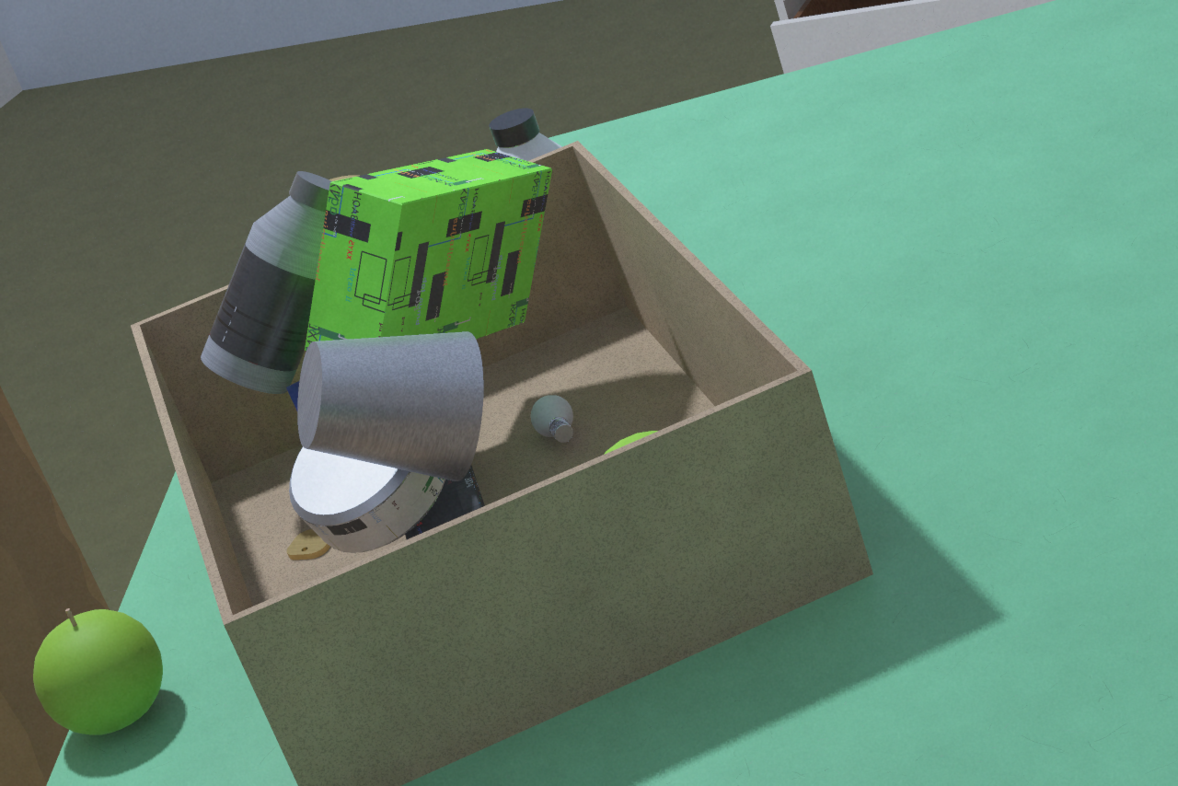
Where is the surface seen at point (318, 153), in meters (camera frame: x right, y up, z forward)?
(-0.502, 0.445, 4.297)

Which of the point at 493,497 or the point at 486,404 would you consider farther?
the point at 486,404

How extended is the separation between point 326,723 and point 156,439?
2382 mm

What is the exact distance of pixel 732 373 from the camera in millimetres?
1259

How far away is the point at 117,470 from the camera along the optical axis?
336.9 centimetres

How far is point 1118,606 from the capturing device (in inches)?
42.08

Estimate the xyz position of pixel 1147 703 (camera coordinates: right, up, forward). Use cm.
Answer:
(24.2, -13.5, 100.3)

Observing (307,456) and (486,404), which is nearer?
(307,456)

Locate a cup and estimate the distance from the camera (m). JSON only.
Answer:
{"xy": [395, 401], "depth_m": 1.162}

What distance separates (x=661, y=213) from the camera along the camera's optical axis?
1.621 m

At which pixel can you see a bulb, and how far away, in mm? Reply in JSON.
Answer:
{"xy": [553, 418], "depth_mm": 1357}

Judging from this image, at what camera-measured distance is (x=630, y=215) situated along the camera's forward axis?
4.447ft

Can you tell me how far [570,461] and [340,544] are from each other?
164mm

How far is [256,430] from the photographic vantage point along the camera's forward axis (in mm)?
1459

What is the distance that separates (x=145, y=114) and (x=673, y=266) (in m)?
3.712

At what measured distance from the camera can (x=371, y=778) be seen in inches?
43.88

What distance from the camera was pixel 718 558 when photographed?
1124mm

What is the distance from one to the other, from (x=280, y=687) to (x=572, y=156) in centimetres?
48.6

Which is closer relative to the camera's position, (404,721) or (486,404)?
(404,721)
